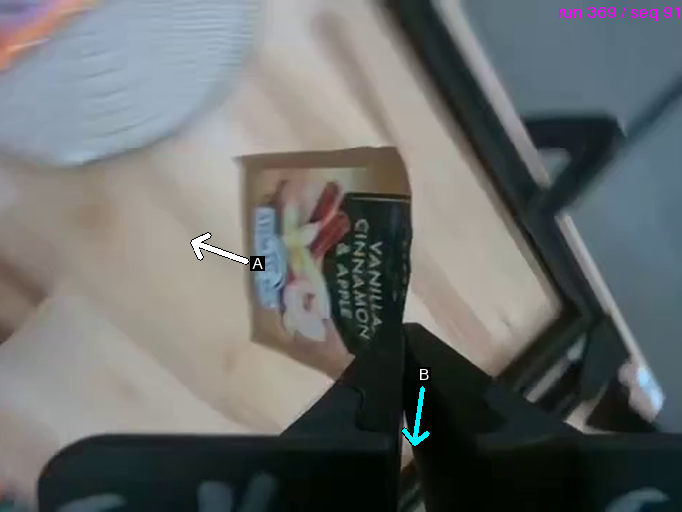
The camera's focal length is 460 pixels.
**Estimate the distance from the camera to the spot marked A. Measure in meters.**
0.280

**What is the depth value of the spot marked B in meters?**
0.090

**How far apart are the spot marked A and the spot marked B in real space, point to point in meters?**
0.221

